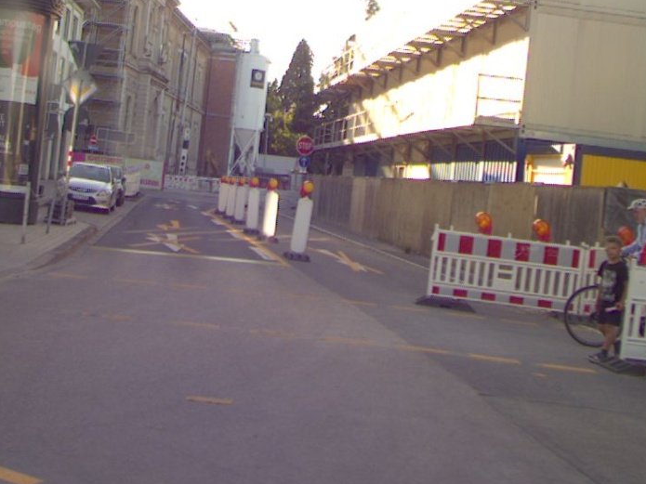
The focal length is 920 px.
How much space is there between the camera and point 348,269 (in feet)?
56.7

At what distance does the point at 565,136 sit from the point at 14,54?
41.0 ft

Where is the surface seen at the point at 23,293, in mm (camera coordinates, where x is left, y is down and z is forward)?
(3163, 525, 9514)

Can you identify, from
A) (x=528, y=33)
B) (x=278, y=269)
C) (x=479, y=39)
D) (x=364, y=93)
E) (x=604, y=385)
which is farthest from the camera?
(x=364, y=93)

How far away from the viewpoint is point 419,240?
1000 inches

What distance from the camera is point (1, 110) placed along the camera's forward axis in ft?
56.0

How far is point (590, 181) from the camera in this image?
19.0 metres

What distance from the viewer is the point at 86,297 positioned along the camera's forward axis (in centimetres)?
982

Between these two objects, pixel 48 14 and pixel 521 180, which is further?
pixel 521 180

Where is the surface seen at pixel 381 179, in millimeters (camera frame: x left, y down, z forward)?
(-1887, -1986, 30199)

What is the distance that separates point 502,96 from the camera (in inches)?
902

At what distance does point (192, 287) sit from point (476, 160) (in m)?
14.3

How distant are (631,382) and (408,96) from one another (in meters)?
19.4

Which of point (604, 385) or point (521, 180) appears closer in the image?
point (604, 385)

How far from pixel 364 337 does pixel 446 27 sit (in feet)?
59.2

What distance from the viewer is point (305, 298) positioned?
39.2 feet

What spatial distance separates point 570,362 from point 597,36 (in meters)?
13.9

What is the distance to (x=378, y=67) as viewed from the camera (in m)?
35.1

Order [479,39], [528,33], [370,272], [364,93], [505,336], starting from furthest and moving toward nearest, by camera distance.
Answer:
[364,93], [479,39], [528,33], [370,272], [505,336]

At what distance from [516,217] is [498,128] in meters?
4.59

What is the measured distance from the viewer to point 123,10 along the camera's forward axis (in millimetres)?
74965

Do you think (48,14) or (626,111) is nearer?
(48,14)

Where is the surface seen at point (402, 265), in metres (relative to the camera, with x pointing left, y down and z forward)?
(-1.70, 0.46, 20.22)
